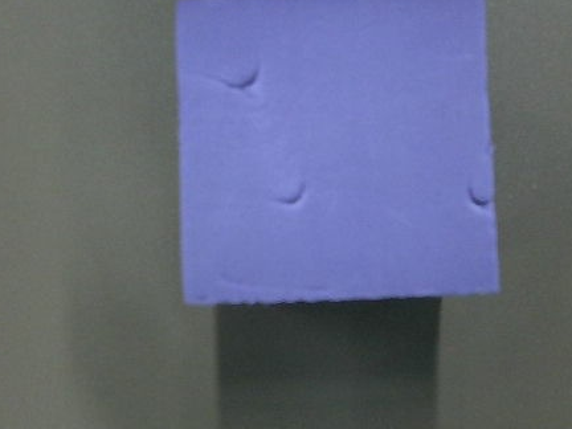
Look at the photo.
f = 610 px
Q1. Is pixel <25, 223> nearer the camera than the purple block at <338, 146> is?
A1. No.

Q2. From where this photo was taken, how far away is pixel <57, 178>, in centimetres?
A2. 18 centimetres.

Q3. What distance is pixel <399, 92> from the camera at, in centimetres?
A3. 12 centimetres.

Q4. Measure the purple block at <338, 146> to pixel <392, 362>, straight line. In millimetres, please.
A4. 83 millimetres.

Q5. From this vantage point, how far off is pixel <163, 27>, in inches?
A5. 7 inches.

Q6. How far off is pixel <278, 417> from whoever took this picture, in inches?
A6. 7 inches.

